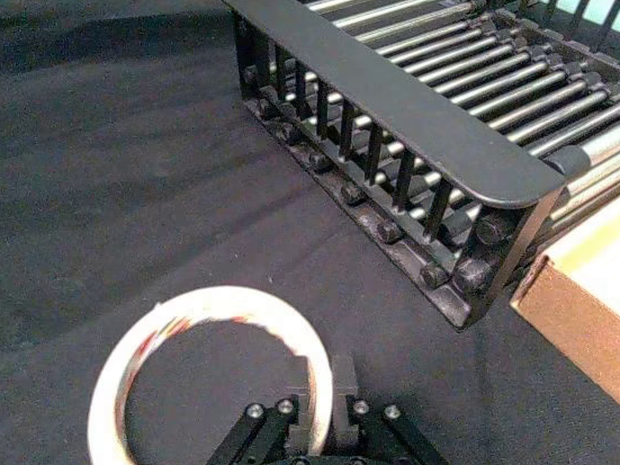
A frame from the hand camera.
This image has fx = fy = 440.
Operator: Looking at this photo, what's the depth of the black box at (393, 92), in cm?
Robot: 17.1 cm or so.
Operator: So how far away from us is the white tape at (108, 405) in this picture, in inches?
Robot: 6.8 in.
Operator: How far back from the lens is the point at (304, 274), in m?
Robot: 0.223 m from the camera.
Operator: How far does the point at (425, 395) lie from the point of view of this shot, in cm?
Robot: The depth is 18.1 cm.
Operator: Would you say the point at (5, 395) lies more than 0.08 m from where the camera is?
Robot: yes
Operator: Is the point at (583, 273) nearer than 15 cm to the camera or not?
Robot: no
